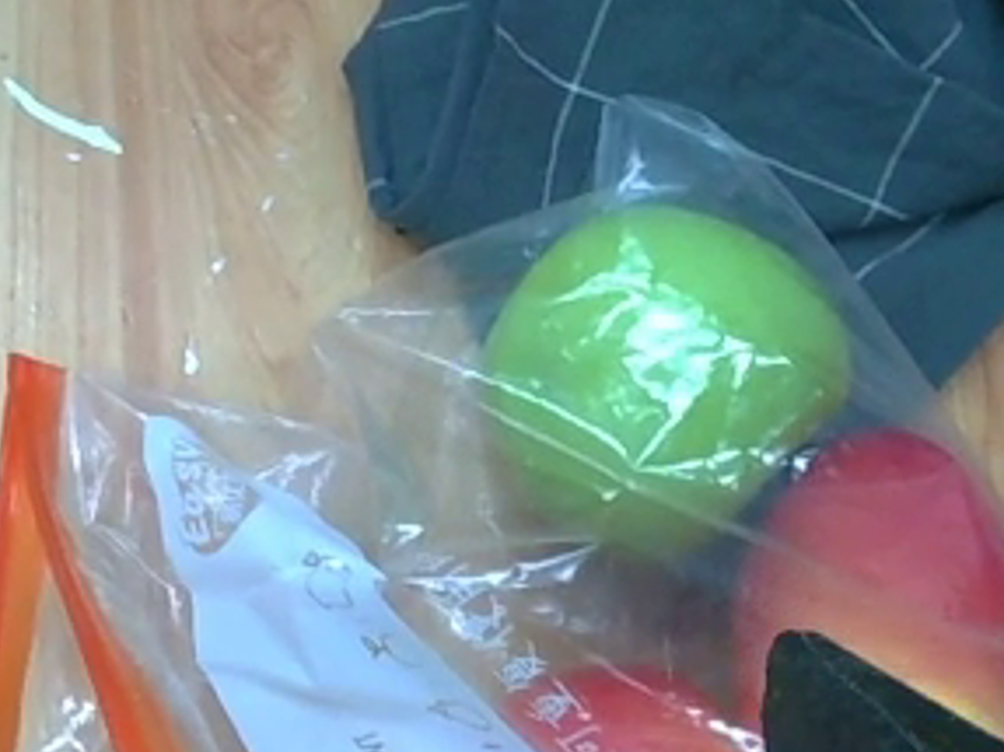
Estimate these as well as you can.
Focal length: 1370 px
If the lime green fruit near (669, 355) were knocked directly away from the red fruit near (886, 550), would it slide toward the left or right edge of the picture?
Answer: Left
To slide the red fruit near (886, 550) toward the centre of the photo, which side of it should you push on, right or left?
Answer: Right
